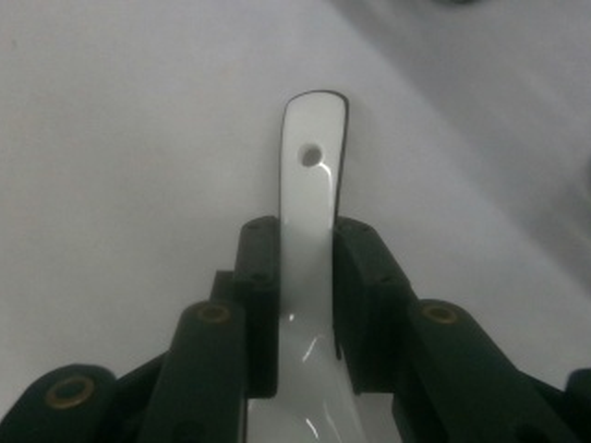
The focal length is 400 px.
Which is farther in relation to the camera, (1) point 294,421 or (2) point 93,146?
(2) point 93,146

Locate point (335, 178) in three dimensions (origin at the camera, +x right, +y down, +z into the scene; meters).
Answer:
(0.009, -0.010, 0.089)

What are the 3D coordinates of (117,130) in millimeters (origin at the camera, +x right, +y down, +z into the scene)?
(-55, -28, 121)

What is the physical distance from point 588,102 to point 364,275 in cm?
9.2

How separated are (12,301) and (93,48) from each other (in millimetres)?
84

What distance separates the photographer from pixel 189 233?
0.387 ft

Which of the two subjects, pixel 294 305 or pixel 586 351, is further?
pixel 586 351

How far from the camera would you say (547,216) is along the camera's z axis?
0.114 metres

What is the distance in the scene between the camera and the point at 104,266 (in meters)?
0.118

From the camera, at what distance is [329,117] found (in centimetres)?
8.9

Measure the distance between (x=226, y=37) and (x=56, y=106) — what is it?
58mm

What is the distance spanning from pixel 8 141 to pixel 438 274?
13.8 centimetres

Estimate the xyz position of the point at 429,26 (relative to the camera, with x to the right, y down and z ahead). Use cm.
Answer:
(3.9, -5.7, 11.9)

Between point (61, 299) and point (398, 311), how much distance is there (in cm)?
10.2

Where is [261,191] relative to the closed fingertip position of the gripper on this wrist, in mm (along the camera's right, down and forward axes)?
(-12, -16, 5)

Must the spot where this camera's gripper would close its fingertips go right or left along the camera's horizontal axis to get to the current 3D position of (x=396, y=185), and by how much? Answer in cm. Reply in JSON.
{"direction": "right", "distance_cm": 2.7}

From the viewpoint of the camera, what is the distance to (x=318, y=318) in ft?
0.288

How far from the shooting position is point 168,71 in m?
0.121

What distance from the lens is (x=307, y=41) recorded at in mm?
120

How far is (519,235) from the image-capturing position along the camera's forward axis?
11.4cm

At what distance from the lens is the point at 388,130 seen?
11.7 cm

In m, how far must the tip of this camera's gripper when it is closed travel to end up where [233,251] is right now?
0.020

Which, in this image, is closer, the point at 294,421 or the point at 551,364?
the point at 294,421

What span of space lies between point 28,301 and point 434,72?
0.140 metres

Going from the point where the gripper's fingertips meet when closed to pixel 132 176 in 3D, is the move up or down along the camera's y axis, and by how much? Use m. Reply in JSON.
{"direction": "up", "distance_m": 0.020}
